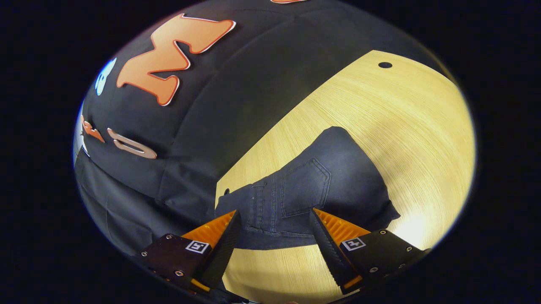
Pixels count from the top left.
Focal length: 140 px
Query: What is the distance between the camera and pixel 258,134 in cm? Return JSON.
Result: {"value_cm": 49.8}
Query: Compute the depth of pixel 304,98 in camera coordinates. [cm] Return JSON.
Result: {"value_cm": 42.0}
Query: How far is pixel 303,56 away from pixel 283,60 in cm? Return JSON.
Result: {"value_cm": 6.4}
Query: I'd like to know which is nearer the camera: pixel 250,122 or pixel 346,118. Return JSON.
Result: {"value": "pixel 346,118"}
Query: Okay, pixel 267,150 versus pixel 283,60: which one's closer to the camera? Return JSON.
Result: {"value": "pixel 283,60"}
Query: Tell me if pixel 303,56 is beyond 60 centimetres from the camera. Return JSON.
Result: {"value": false}
